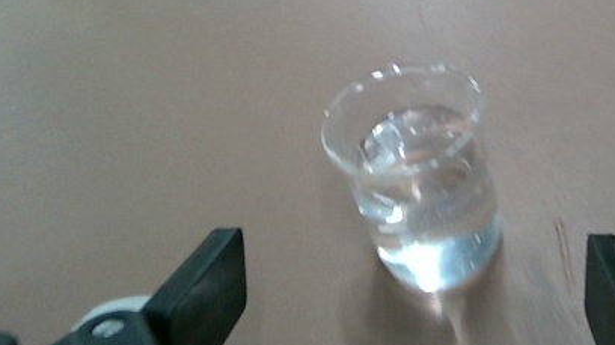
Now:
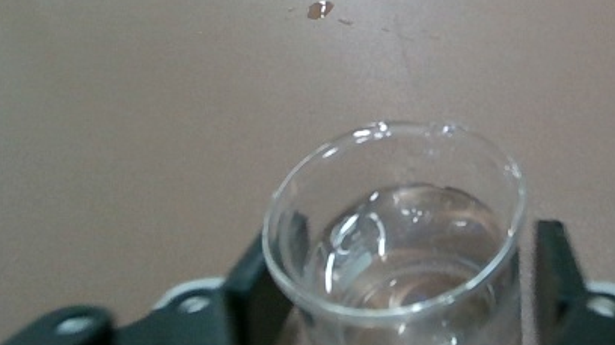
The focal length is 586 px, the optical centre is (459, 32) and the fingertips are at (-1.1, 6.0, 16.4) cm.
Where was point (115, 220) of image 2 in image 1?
[208, 158]
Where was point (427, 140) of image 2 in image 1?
[425, 76]
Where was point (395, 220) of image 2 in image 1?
[408, 133]
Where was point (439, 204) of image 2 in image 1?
[435, 121]
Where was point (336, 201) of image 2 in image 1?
[369, 123]
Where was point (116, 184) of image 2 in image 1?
[205, 131]
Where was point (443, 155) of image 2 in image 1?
[436, 85]
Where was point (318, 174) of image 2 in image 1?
[355, 105]
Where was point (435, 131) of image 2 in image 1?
[431, 69]
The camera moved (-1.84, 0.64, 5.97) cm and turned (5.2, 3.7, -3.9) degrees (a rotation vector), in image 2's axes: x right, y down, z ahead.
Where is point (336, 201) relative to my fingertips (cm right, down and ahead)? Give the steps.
In image 1: (369, 123)
Lens distortion: small
With the camera's turn undone = (369, 123) rotated by (-5.2, -3.7, 3.9) degrees = (320, 172)
Shift in y = 172 - 201 = -29 px
Pixels from centre = 172 - 32 = 140 px
Depth = (focal length * move down - pixels from centre * move ahead) / shift = (586 * 0.64 - 140 * 5.97) / (-29) = (375.04 - 835.8) / (-29) = -460.76 / (-29) = 15.9 cm
Right of the camera = (x - centre x) * depth / focal length = (336 - 459) * 15.9 / 586 = -3.3 cm
Down from the camera = (y - centre y) * depth / focal length = (201 - 32) * 15.9 / 586 = 4.6 cm
From the fingertips = (right, down, depth) - fingertips = (-3.3, 4.6, 15.9) - (-1.1, 6.0, 16.4) = (-2.2, -1.4, -0.5) cm
Between the fingers? maybe
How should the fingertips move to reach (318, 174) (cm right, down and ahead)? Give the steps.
In image 1: (355, 105)
Lens distortion: small
With the camera's turn undone = (355, 105) rotated by (-5.2, -3.7, 3.9) degrees = (307, 152)
Shift in y = 152 - 174 = -22 px
Pixels from centre = 152 - 32 = 120 px
Depth = (focal length * move down - pixels from centre * move ahead) / shift = (586 * 0.64 - 120 * 5.97) / (-22) = (375.04 - 716.4) / (-22) = -341.36 / (-22) = 15.5 cm
Right of the camera = (x - centre x) * depth / focal length = (318 - 459) * 15.5 / 586 = -3.7 cm
Down from the camera = (y - centre y) * depth / focal length = (174 - 32) * 15.5 / 586 = 3.8 cm
From the fingertips = (right, down, depth) - fingertips = (-3.7, 3.8, 15.5) - (-1.1, 6.0, 16.4) = (-2.6, -2.2, -0.9) cm
Between the fingers? no
